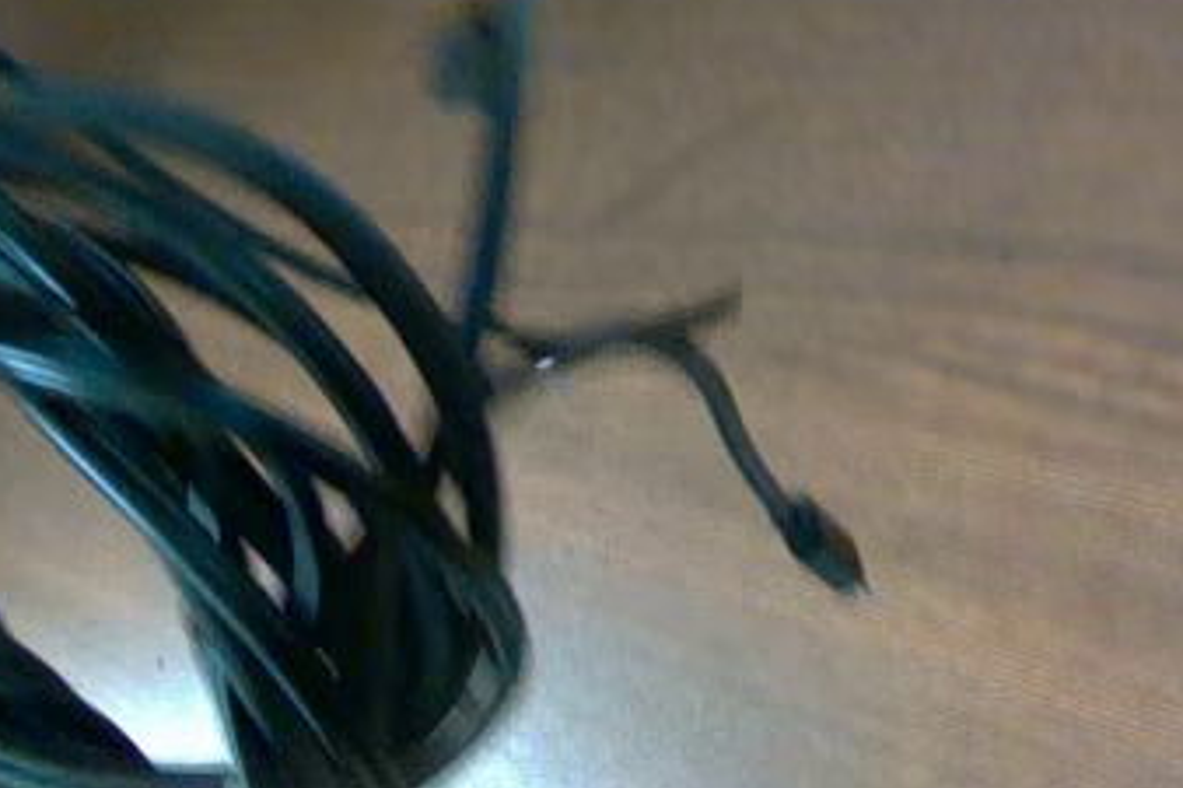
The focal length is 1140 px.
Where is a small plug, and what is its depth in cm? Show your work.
Position in the image: (824, 551)
Edge pixels: (788, 512), (867, 591)
Apparent size = sqrt((867 - 788)^2 + (591 - 512)^2) = 112 px
Actual size: about 3.5 cm
Depth = focal length * actual size / apparent size = 1140 * 3.5 / 112 = 35.6 cm
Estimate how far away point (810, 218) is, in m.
0.38
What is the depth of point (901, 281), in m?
0.36
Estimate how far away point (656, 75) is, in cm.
41.8
